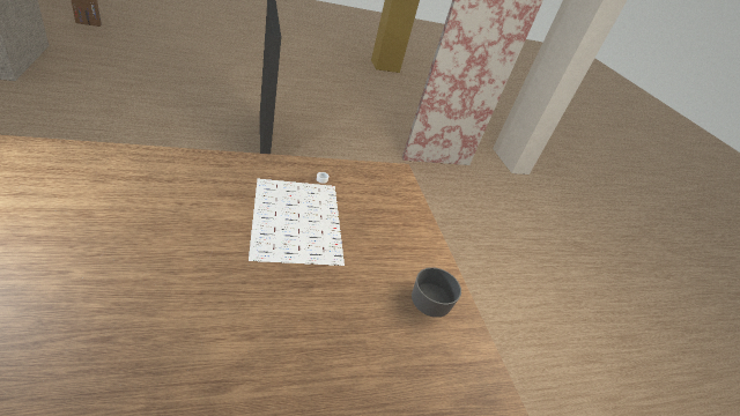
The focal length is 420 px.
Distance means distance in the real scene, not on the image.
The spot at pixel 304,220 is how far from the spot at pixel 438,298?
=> 373 millimetres.
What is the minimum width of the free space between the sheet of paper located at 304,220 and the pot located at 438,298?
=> 162 millimetres.
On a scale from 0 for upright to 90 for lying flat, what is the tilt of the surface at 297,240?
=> 90°.
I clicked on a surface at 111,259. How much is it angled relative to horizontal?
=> 0°.
